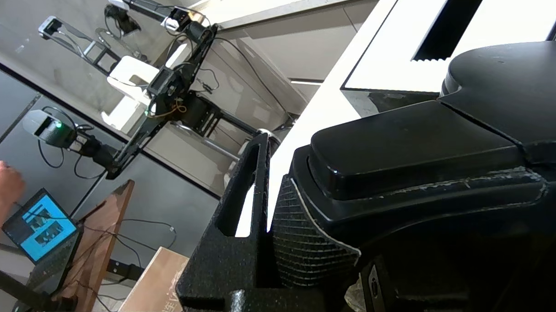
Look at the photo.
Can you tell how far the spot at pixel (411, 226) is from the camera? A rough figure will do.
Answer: 6 centimeters
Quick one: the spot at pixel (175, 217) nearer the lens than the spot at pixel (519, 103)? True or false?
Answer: false
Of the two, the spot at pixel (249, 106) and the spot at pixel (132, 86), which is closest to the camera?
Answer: the spot at pixel (132, 86)
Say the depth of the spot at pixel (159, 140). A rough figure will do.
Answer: 163 centimeters
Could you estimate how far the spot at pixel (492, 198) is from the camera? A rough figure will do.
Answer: 6 centimeters
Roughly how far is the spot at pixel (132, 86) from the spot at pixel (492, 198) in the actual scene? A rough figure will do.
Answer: 139 centimeters
